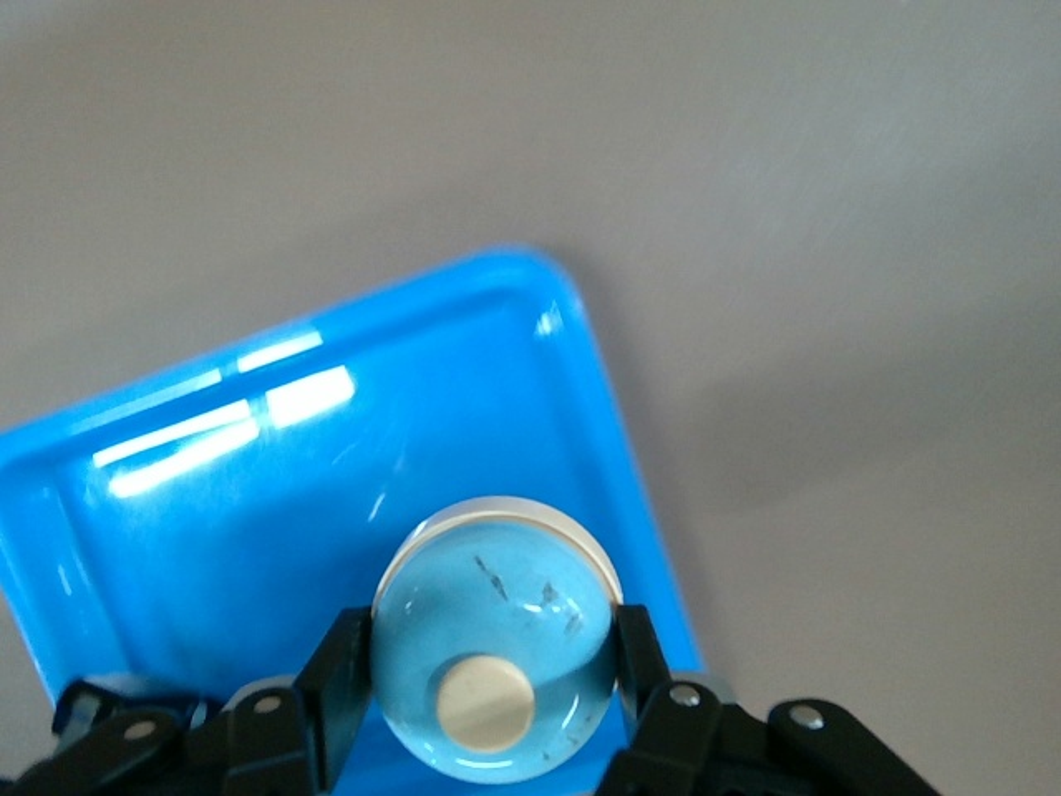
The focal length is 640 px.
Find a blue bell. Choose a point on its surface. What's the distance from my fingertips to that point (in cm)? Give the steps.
Where the fingertips would meet: pixel (492, 634), depth ≈ 16.4 cm
Blue bell: pixel (493, 662), depth ≈ 12.7 cm
Ahead = object depth - fingertip depth = 12.7 - 16.4 = -3.7 cm
Right of the fingertips ≈ 0.3 cm
Down from the fingertips ≈ -0.8 cm
Straight-line distance = sqrt(ahead^2 + right^2 + down^2) = sqrt((-3.7)^2 + 0.3^2 + (-0.8)^2) = 3.8 cm
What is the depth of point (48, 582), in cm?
33.1
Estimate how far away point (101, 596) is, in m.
0.339
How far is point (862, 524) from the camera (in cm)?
31.8
